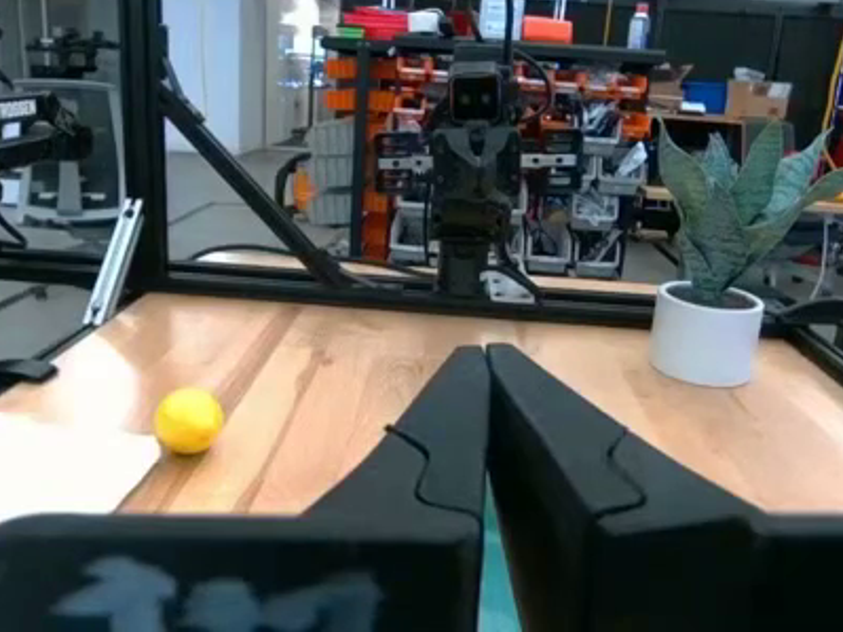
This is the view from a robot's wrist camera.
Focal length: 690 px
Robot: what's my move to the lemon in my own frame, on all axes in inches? left by 6.3 inches; down by 7.9 inches; forward by 11.2 inches
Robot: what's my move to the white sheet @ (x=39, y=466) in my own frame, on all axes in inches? left by 9.5 inches; down by 8.4 inches; forward by 9.8 inches
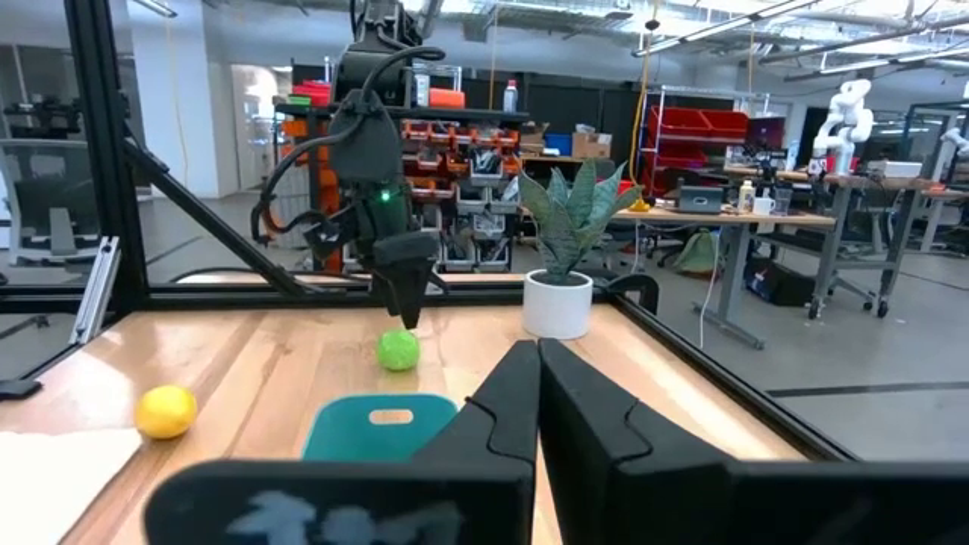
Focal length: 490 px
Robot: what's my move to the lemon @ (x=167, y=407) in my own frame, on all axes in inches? left by 10.7 inches; down by 7.3 inches; forward by 9.3 inches
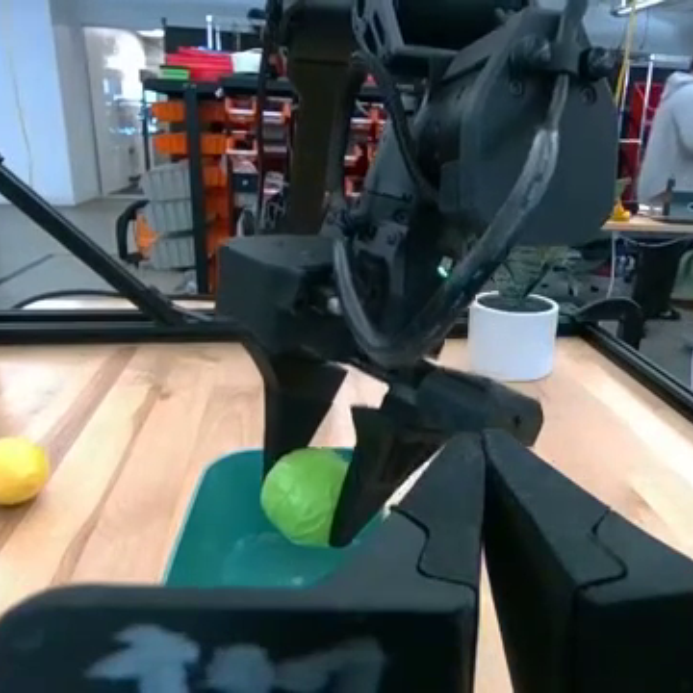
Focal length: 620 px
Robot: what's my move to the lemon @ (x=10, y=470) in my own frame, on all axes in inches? left by 10.6 inches; down by 6.1 inches; forward by 9.6 inches
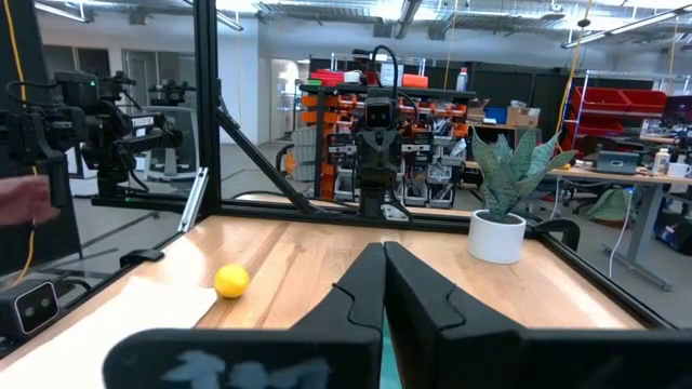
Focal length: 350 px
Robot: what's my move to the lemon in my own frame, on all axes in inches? left by 6.3 inches; down by 7.9 inches; forward by 11.2 inches
